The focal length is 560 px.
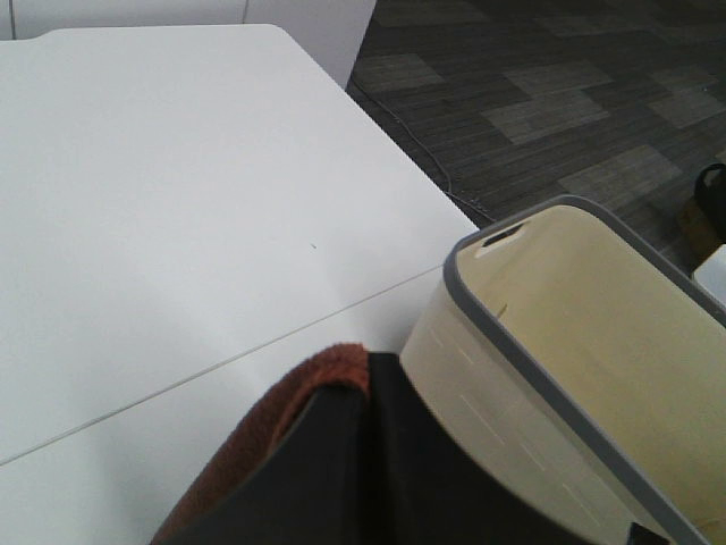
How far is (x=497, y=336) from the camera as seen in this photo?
0.430 metres

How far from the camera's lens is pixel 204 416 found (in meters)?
0.523

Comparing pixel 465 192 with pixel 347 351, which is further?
pixel 465 192

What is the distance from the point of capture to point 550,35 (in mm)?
3718

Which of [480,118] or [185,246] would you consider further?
[480,118]

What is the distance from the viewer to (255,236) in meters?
0.695

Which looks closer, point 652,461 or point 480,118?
point 652,461

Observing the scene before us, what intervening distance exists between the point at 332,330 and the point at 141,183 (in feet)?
0.983

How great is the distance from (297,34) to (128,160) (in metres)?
0.649

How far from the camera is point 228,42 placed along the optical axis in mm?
984

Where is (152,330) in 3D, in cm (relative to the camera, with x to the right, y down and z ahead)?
(-20.9, 8.3, 56.3)

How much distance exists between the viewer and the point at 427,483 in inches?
2.82

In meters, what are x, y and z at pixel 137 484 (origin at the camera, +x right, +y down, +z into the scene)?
(-0.184, 0.195, 0.467)

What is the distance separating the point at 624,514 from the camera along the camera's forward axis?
396 millimetres

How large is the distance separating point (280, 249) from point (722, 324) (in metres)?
0.477

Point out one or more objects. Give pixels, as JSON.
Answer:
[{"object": "towel", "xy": [289, 414]}]

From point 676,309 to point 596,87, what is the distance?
3144 mm

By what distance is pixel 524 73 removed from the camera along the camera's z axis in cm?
317.0
